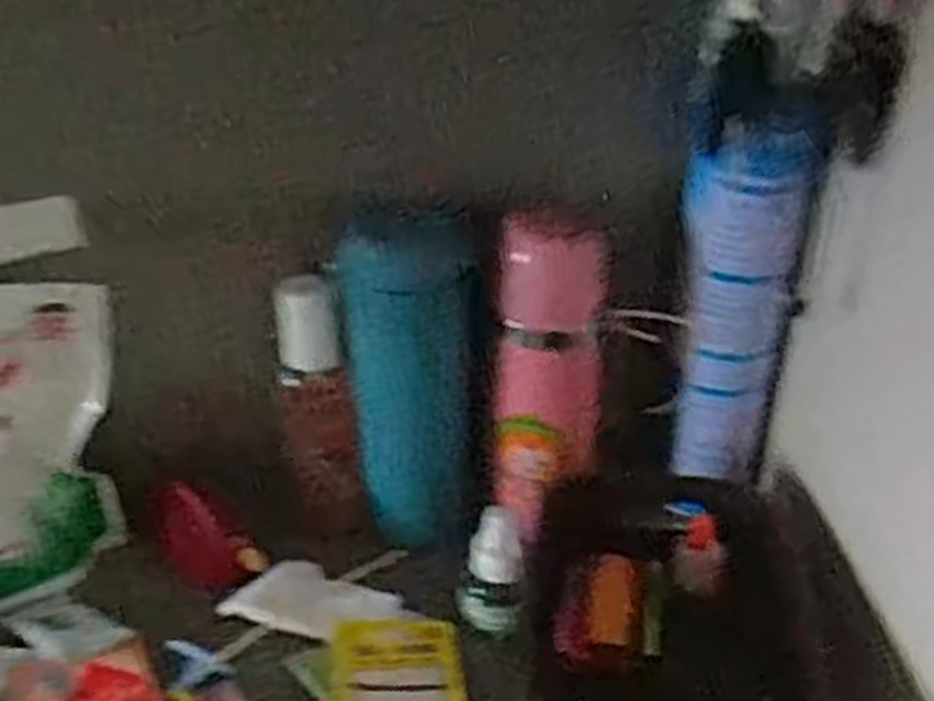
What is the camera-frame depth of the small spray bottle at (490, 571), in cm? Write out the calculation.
Opposite edges: (511, 510), (480, 633)
Actual span across the view ≈ 6.9 cm
Span in pixels = √((511 − 480)² + (633 − 510)²) = 127 px
Focal length ≈ 1090 px
Depth = focal length × actual span / span in pixels = 1090 × 6.9 / 127 = 59.2 cm
